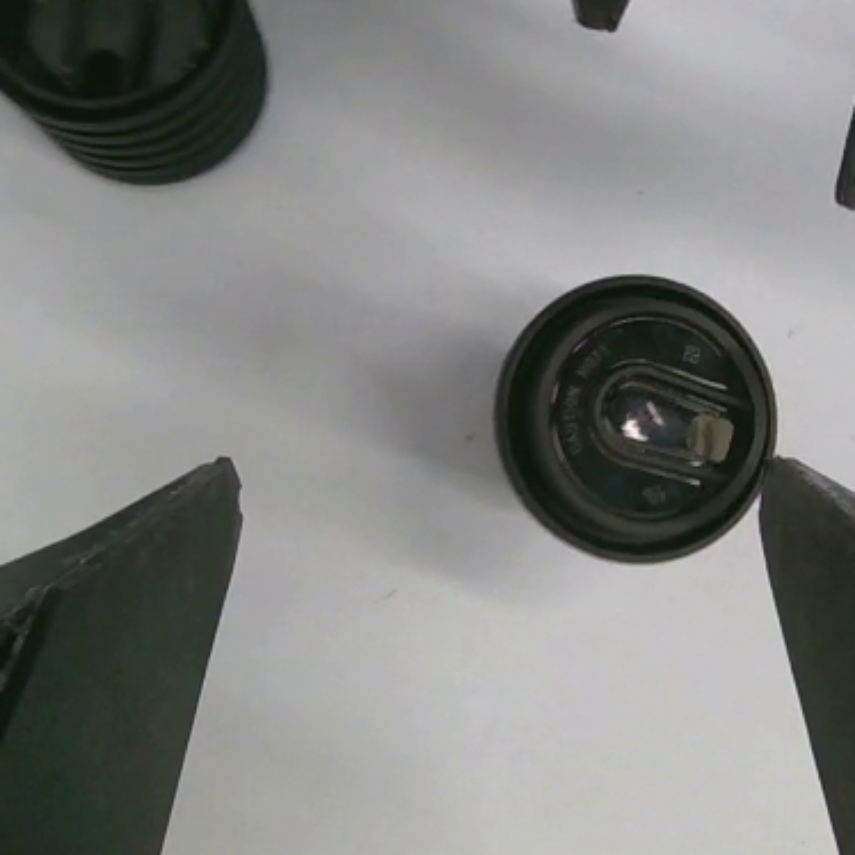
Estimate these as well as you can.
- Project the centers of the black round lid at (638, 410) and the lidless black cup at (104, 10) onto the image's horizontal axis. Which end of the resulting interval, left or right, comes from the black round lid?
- right
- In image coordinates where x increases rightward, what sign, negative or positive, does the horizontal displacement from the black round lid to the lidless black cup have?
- negative
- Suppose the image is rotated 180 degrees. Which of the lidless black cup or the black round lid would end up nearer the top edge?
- the black round lid
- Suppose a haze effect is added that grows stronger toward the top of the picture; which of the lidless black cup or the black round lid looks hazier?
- the lidless black cup
